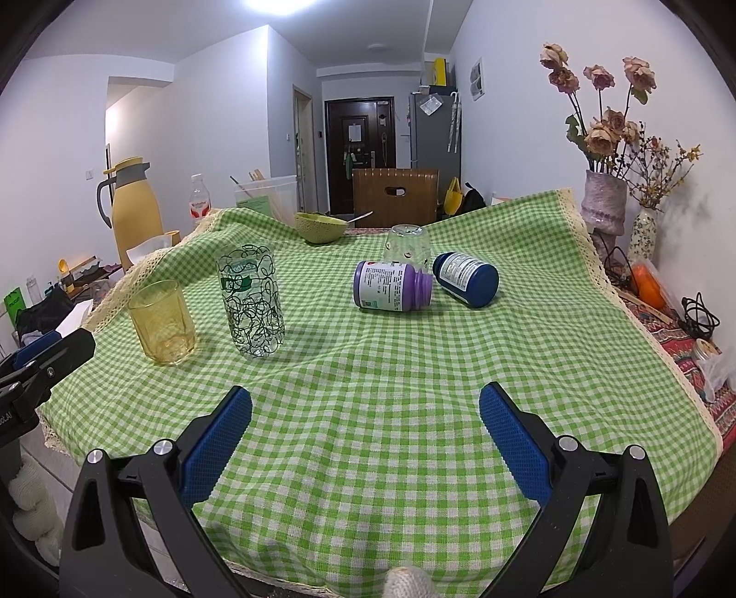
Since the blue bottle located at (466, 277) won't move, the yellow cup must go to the right in the image to meet it.
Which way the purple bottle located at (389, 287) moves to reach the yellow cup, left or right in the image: left.
